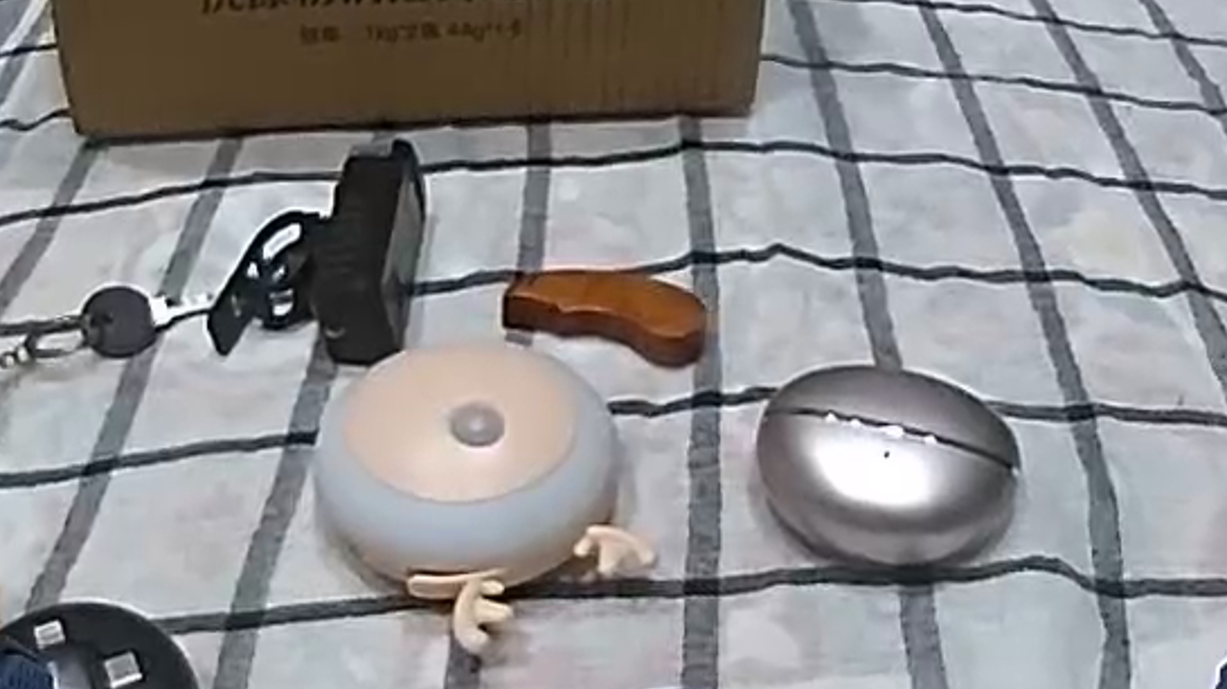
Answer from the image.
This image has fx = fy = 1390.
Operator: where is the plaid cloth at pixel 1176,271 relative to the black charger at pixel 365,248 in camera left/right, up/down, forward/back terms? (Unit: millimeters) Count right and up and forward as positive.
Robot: 240, -7, 42
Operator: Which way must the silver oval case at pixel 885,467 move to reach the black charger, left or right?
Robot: left
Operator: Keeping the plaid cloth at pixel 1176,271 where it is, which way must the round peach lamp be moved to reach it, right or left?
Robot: right
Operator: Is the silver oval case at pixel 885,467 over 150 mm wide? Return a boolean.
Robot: false
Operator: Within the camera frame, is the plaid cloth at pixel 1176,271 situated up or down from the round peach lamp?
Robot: up
